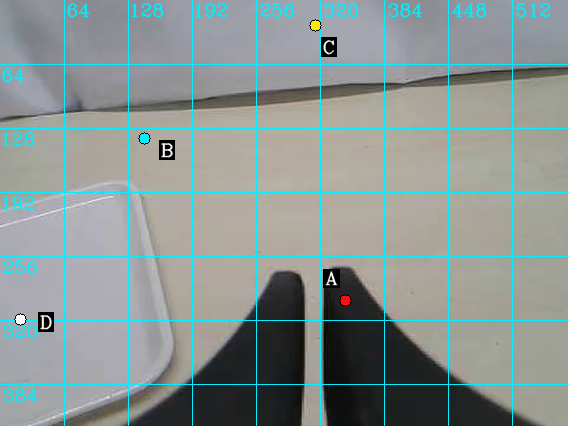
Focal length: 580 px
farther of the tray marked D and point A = tray marked D
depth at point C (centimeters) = 64.8
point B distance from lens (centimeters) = 66.5
